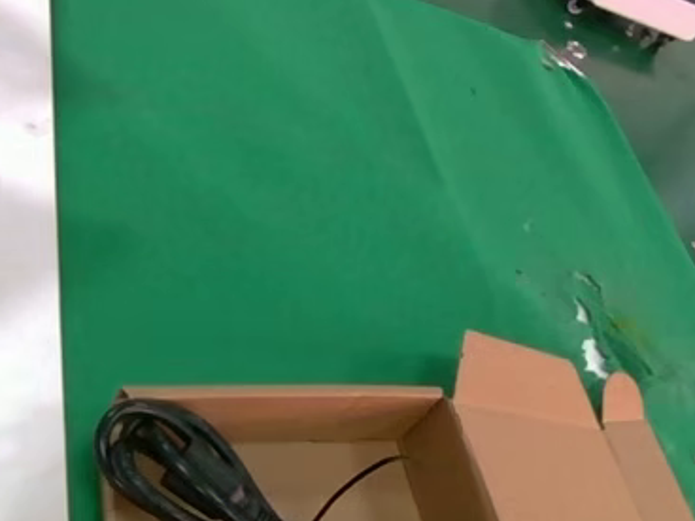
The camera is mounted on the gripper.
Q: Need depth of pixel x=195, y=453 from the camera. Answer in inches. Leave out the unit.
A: 13.2
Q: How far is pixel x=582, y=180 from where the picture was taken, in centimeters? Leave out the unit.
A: 72.1
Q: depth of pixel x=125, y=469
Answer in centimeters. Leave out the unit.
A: 32.8
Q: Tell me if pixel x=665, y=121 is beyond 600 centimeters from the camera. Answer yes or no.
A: no
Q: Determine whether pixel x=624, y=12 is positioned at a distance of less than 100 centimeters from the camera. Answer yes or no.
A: no
